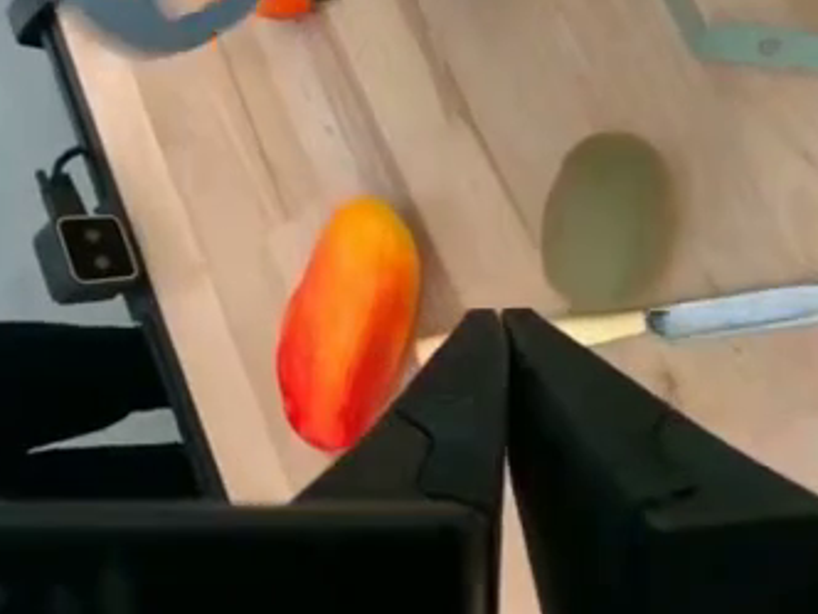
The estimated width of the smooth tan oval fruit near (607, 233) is 5.1 centimeters.
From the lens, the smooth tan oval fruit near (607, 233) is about 31.0 centimeters away.
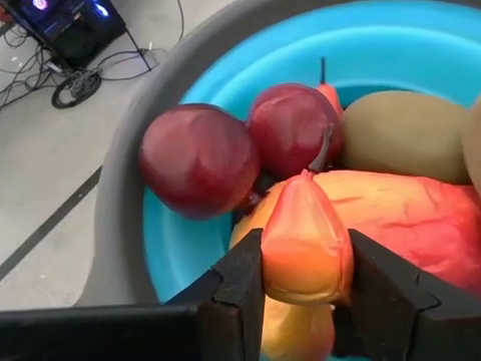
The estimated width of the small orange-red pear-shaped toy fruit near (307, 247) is 2.5 centimeters.
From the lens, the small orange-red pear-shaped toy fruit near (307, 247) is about 8.9 centimeters away.
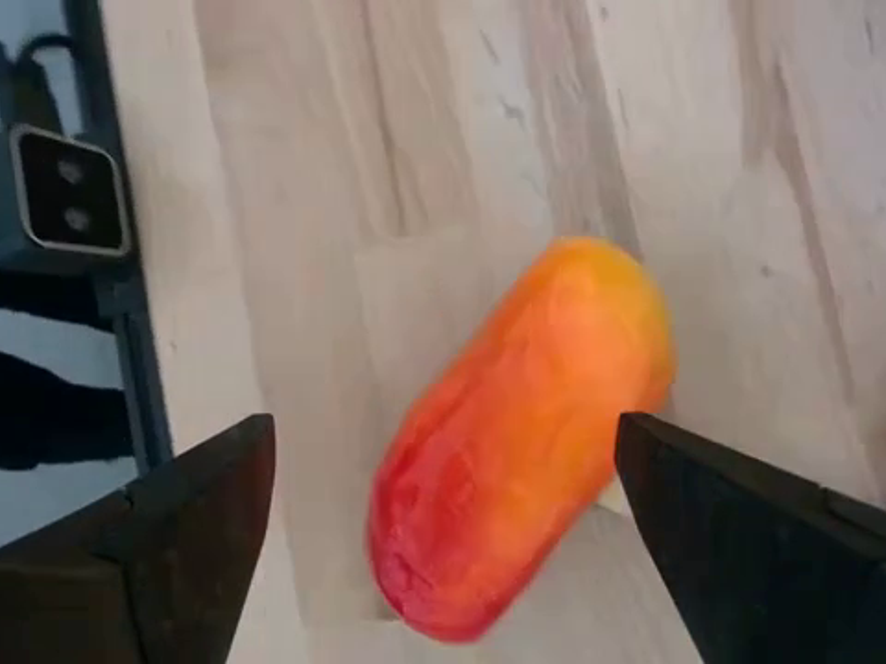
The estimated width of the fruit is 4.9 centimeters.
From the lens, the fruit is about 14.8 centimeters away.
